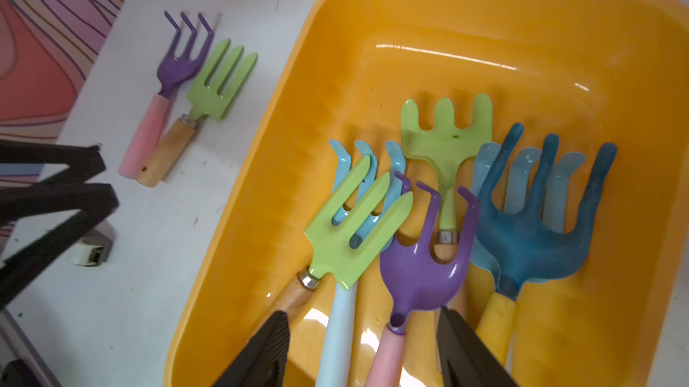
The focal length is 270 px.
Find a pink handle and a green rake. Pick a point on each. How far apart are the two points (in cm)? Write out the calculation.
Pink handle: pixel (386, 368), depth ≈ 19.4 cm
Green rake: pixel (446, 137), depth ≈ 22.6 cm
Gap in the image plane ≈ 16.8 cm
Depth gap = 22.6 - 19.4 = 3.2 cm
Distance = sqrt(gap in the image plane^2 + depth gap^2) = sqrt(16.8^2 + 3.2^2) = 17.1 cm
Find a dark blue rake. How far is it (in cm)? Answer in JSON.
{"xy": [531, 241], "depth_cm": 18.7}
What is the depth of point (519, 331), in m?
0.19
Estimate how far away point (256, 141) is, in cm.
21.6
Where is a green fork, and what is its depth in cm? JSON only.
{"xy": [350, 229], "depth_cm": 22.5}
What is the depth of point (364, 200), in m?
0.23
